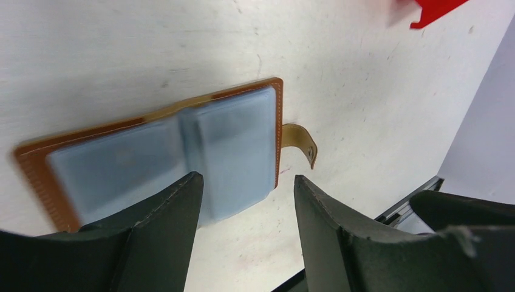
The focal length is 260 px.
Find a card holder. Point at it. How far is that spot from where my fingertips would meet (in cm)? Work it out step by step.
Where the fingertips would meet: pixel (247, 179), depth ≈ 14.9 cm
Card holder: pixel (95, 168), depth ≈ 13.5 cm
Ahead = object depth − fingertip depth = 13.5 − 14.9 = -1.4 cm
Right of the fingertips ≈ -7.8 cm
Down from the fingertips ≈ -0.7 cm
Straight-line distance = √(ahead² + right² + down²) = √((-1.4)² + (-7.8)² + (-0.7)²) = 8.0 cm
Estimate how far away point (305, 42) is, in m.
0.194
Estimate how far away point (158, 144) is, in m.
0.149
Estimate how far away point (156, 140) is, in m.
0.148
